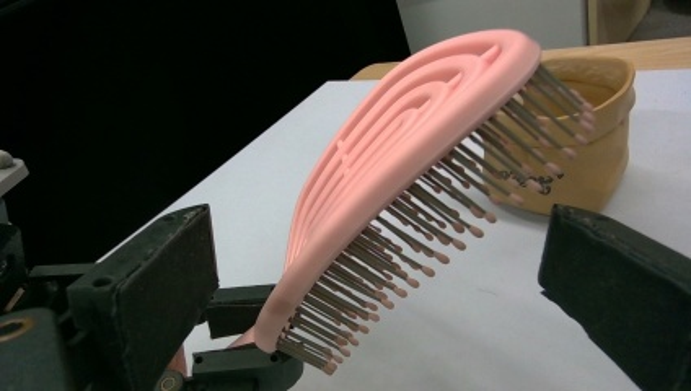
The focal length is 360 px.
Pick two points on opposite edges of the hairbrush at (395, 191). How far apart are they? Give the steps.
Physical size ~ 9.1 cm
Edge pixels: (263, 306), (541, 67)
Size in the image = sqrt((541 - 263)**2 + (306 - 67)**2) = 367 px
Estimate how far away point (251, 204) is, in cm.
40.5
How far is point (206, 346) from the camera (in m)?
0.267
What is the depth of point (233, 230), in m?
0.379
